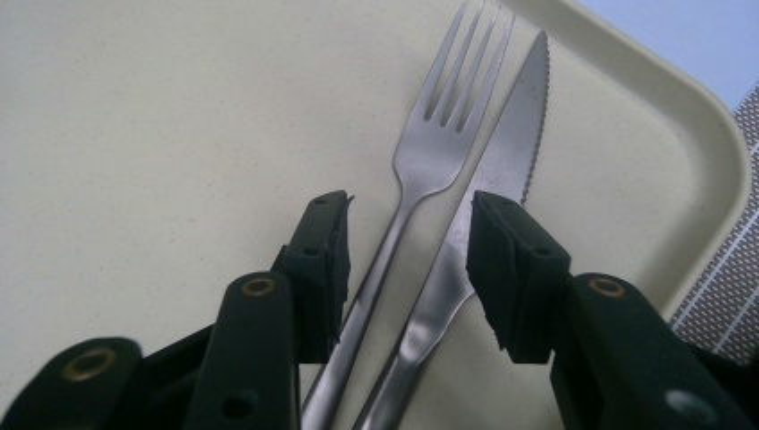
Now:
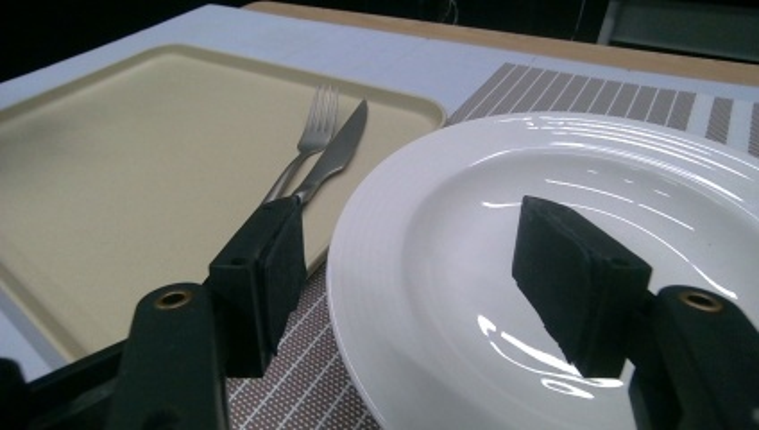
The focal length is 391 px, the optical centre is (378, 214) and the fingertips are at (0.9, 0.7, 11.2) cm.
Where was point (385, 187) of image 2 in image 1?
out of view
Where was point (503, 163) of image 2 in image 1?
out of view
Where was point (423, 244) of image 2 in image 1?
out of view
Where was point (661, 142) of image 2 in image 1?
out of view
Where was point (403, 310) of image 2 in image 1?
out of view
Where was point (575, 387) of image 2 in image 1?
out of view
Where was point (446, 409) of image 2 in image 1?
out of view
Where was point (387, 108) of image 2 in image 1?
[590, 73]
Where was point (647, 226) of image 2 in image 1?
out of view
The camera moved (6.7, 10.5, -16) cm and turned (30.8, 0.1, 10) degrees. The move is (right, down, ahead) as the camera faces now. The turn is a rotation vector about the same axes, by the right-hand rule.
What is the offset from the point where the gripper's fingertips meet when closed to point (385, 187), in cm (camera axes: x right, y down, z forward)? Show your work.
Same point in image 1: out of view, so can't triangulate
Estimated depth ≈ 19.7 cm
Right of the camera = (x - centre x) · depth / focal length = (385 - 378) · 19.7 / 391 = 0.4 cm
Down from the camera = (y - centre y) · depth / focal length = (187 - 214) · 19.7 / 391 = -1.4 cm
From the fingertips = (right, down, depth) - fingertips = (0.4, -1.4, 19.7) - (0.9, 0.7, 11.2) = (-0.5, -2.1, 8.5) cm
Is that point where the fingertips would close? no
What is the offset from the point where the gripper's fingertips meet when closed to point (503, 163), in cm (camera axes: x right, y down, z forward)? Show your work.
Same point in image 1: out of view, so can't triangulate
Estimated depth ≈ 21.7 cm
Right of the camera = (x - centre x) · depth / focal length = (503 - 378) · 21.7 / 391 = 6.9 cm
Down from the camera = (y - centre y) · depth / focal length = (163 - 214) · 21.7 / 391 = -2.8 cm
From the fingertips = (right, down, depth) - fingertips = (6.9, -2.8, 21.7) - (0.9, 0.7, 11.2) = (6.0, -3.5, 10.5) cm
Is that point where the fingertips would close? no
